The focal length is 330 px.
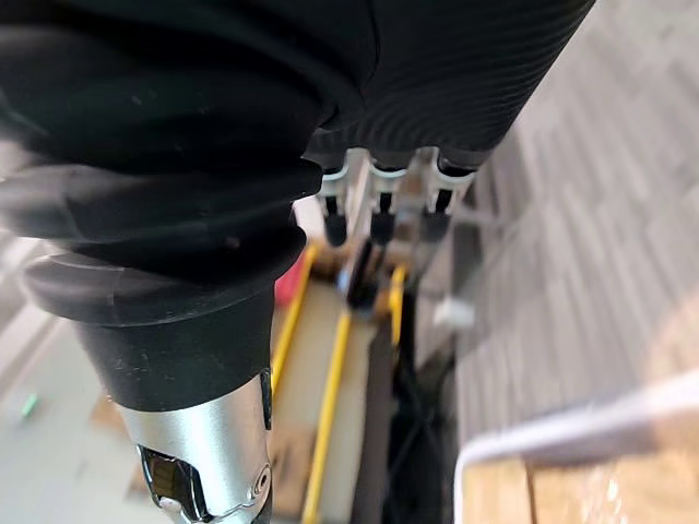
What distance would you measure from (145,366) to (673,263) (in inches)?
38.63

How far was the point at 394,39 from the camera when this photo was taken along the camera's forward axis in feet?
0.173

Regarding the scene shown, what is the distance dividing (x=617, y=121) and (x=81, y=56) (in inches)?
50.31

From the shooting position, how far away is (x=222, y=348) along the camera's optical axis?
0.073m

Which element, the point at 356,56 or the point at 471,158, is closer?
the point at 356,56

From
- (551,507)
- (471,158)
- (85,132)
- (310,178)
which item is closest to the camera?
(85,132)

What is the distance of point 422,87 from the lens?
0.065m

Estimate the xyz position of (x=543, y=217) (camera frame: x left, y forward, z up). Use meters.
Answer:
(-0.732, 1.192, 0.213)

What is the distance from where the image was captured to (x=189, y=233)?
0.180 feet

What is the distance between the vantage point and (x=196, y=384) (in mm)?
76

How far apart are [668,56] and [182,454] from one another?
1.251 metres

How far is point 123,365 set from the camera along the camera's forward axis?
6.8 cm

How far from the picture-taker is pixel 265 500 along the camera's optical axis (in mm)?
107

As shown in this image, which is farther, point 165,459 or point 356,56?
point 165,459

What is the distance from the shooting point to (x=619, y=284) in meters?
0.823

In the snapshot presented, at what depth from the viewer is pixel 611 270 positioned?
0.858 meters

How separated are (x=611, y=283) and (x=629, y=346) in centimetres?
17.1

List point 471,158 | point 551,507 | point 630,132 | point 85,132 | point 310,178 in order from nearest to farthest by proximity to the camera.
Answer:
point 85,132
point 310,178
point 471,158
point 551,507
point 630,132

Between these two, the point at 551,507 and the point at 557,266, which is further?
the point at 557,266

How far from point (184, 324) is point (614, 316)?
1041 mm

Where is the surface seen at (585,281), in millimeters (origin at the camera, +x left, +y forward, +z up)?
(-697, 937, -13)

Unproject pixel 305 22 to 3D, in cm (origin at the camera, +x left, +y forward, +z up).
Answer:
(0.5, 4.9, 3.8)

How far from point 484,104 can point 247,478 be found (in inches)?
4.47
